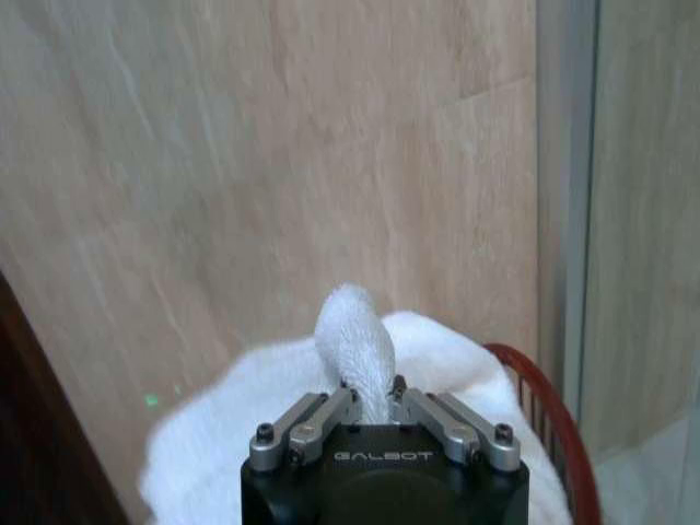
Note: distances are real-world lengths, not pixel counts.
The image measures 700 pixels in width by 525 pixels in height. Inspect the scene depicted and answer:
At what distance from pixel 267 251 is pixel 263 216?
2.5 centimetres

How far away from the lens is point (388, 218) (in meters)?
0.348

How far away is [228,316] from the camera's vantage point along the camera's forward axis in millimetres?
336

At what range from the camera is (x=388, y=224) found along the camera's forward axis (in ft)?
1.148

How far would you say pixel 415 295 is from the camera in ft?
1.237

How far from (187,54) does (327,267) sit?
17.6 centimetres

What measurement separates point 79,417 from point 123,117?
21.6 centimetres

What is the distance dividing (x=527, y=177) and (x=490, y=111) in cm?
7.1

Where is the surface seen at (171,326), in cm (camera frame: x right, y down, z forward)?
(-16.8, 4.0, 32.7)

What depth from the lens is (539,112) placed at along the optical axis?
0.348m

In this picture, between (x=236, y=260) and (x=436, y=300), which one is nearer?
(x=236, y=260)

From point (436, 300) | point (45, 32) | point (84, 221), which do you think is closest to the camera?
point (45, 32)

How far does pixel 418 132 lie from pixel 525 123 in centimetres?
11.3

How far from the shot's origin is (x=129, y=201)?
11.51 inches

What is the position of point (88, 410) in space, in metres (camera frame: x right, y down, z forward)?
(-0.249, 0.101, 0.333)

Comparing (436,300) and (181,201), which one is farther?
(436,300)

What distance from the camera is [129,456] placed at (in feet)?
1.169

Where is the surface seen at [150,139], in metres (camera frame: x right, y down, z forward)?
(-0.163, -0.078, 0.284)

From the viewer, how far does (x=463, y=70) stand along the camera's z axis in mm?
327

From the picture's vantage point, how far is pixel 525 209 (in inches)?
14.93

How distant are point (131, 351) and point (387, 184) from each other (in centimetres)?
26.5

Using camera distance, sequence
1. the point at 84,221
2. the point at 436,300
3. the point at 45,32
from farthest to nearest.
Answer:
the point at 436,300 → the point at 84,221 → the point at 45,32
